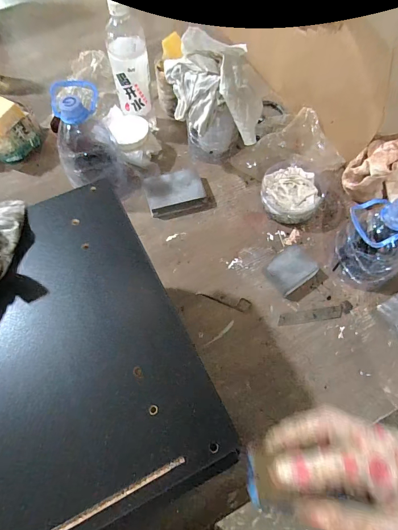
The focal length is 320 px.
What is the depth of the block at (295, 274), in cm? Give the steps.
Edges: (273, 285), (308, 254)
True size ≈ 7.4 cm
Size in the image = √((308 − 273)² + (285 − 254)²) = 47 px
Distance = focal length × true size ÷ size in the image = 320 × 7.4 ÷ 47 = 50.4 cm
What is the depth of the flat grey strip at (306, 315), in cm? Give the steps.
Edges: (278, 321), (343, 310)
True size ≈ 9.8 cm
Size in the image = √((343 − 278)² + (321 − 310)²) = 66 px
Distance = focal length × true size ÷ size in the image = 320 × 9.8 ÷ 66 = 47.5 cm
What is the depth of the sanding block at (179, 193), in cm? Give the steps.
Edges: (146, 199), (204, 184)
True size ≈ 10.5 cm
Size in the image = √((204 − 146)² + (199 − 184)²) = 60 px
Distance = focal length × true size ÷ size in the image = 320 × 10.5 ÷ 60 = 56.0 cm
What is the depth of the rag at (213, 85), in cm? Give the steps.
Edges: (199, 27), (199, 133)
True size ≈ 16.9 cm
Size in the image = 133 − 27 = 106 px
Distance = focal length × true size ÷ size in the image = 320 × 16.9 ÷ 106 = 51.0 cm
